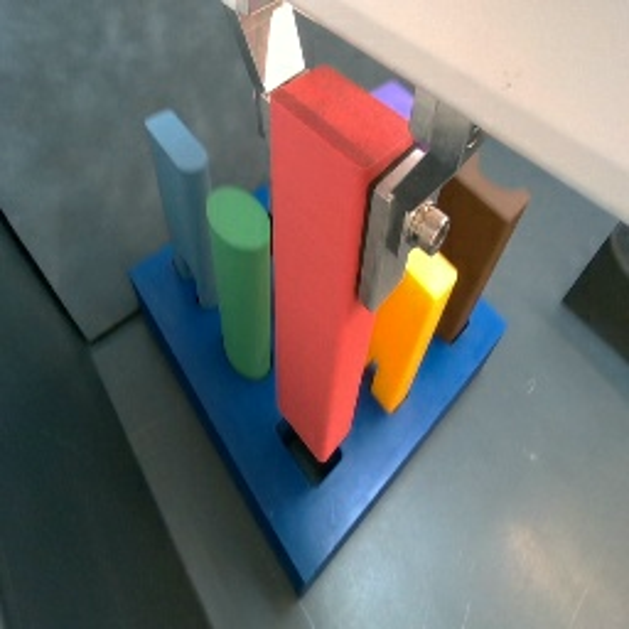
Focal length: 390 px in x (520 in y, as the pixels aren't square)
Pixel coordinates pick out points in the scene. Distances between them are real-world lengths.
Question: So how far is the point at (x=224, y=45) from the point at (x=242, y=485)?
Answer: 31.3 cm

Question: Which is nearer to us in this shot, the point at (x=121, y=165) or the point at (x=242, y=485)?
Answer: the point at (x=242, y=485)

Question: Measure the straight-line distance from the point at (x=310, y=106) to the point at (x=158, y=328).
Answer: 22.1 cm

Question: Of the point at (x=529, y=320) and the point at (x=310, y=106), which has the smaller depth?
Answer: the point at (x=310, y=106)

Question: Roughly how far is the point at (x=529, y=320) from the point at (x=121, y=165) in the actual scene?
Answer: 41.0 cm

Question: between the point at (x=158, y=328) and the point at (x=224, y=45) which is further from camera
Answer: the point at (x=224, y=45)

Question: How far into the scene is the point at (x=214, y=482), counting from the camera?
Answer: 29.5 cm

